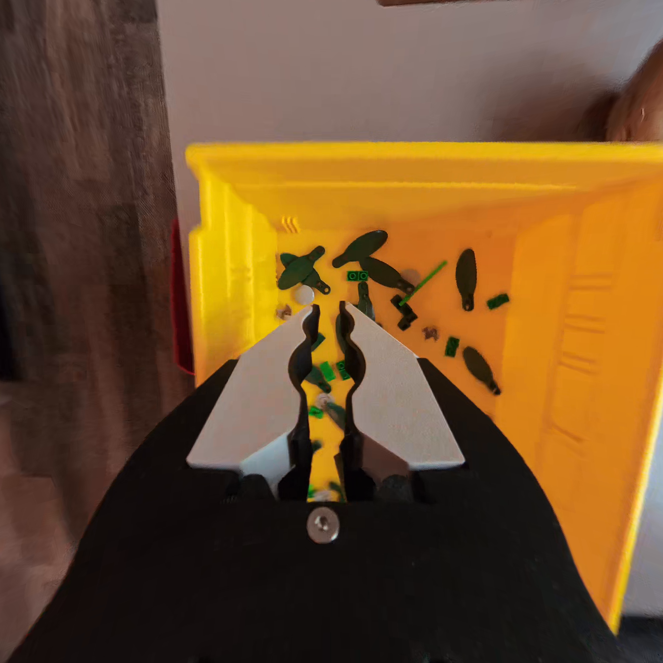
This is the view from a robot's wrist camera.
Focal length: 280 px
How far back from the open yellow plastic bin at <412, 172> is the thin light green rod at <420, 286> along the optical axis (inches)? Just the number. -> 3.5
Between the spot at <438, 154> and the spot at <606, 568>, which is nearer the lens? -> spot at <438, 154>
Tell me if the spot at <628, 588> is nearer to the camera than 20 inches. -> yes
Is the spot at <478, 133> more in the foreground than the spot at <20, 442>? -> yes
The spot at <163, 96> further away than the spot at <18, 574>? -> no
